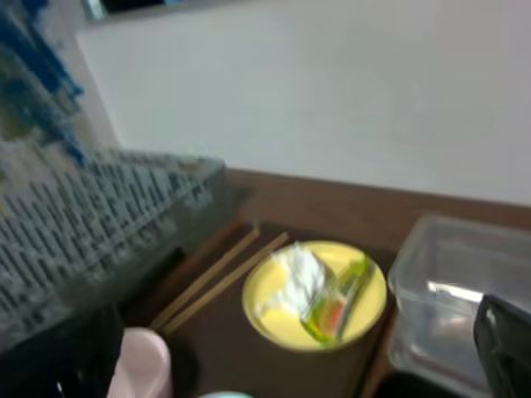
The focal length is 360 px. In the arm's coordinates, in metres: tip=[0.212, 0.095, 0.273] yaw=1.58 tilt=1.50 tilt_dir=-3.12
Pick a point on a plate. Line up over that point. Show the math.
Plate: pixel (278, 325)
Where the gripper would land: below the picture
Offset right in the picture ≈ -0.065 m
Offset up in the picture ≈ 0.248 m
Picture right, in the arm's axes = (cos(yaw), sin(yaw)) = (cos(1.58), sin(1.58)) = (-0.009, 1.000)
Picture up, in the arm's axes = (-sin(yaw), cos(yaw)) = (-1.000, -0.009)
Move = offset right · picture right + offset up · picture up = -0.065 · (-0.009, 1.000) + 0.248 · (-1.000, -0.009) = (-0.247, -0.067) m
Goal = tip + move = (0.212, 0.095) + (-0.247, -0.067) = (-0.035, 0.028) m
Length of the move = √((-0.247)² + (-0.067)²) = 0.256 m
Lined up before the move (within 0.02 m)? 0.256 ≥ 0.02, so no
